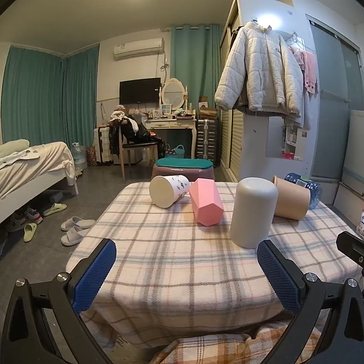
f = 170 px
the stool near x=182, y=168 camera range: 861 mm
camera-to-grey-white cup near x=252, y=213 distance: 235 mm
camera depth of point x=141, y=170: 2402 mm
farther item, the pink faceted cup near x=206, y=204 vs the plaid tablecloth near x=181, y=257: the pink faceted cup
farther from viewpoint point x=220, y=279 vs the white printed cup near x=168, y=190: the white printed cup near x=168, y=190
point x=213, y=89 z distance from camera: 2484 mm
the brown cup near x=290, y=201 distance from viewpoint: 293 mm
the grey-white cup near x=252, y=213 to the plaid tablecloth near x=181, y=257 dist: 125 mm
